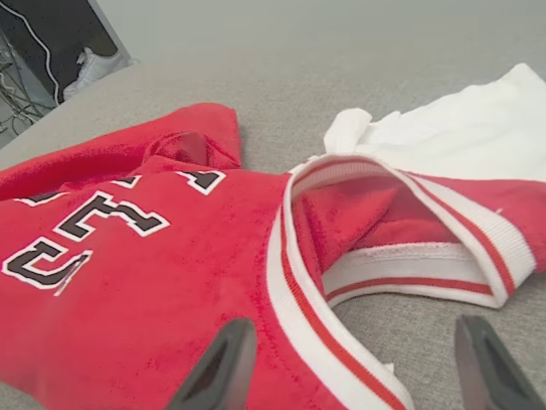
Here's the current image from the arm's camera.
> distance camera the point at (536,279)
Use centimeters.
16.2 cm
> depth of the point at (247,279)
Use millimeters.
171 mm
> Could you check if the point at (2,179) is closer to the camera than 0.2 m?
No
